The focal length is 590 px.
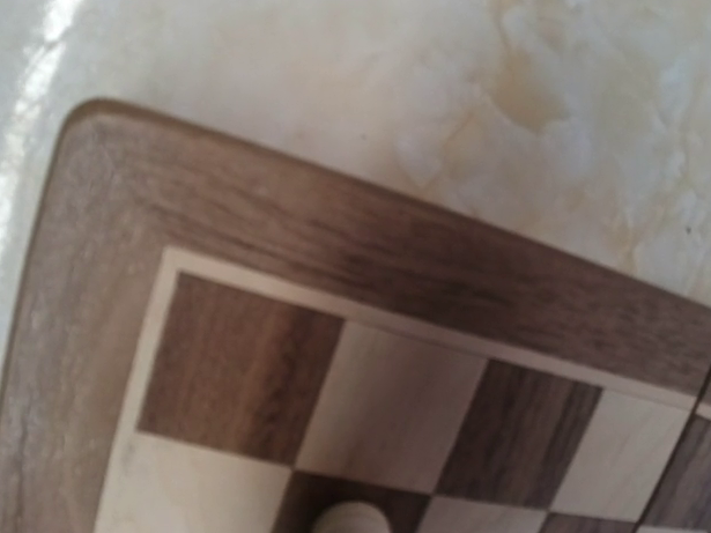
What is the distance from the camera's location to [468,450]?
11.4cm

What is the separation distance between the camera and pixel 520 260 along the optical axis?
4.26 inches

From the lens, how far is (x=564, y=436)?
0.390 feet

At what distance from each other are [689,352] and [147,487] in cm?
11.8

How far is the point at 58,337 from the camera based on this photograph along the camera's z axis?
9.3 centimetres

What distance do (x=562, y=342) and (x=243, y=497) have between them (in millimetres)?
69

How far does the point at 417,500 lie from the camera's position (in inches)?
4.51

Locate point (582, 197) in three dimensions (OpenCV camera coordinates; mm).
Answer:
(54, -17, 136)

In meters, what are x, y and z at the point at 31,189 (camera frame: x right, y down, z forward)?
(-0.065, -0.016, 0.109)

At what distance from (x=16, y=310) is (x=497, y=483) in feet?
0.324

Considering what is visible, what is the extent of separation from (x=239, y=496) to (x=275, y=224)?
0.170 ft

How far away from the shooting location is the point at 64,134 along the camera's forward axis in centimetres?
8.7

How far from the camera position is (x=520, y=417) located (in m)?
0.115

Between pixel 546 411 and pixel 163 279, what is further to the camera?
pixel 546 411

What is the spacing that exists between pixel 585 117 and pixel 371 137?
0.173 feet

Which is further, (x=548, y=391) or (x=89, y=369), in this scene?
(x=548, y=391)

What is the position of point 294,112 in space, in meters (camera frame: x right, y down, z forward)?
(-0.012, -0.031, 0.117)

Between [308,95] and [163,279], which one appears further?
[308,95]

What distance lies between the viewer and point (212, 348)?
0.325 feet

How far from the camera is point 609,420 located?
12.1cm
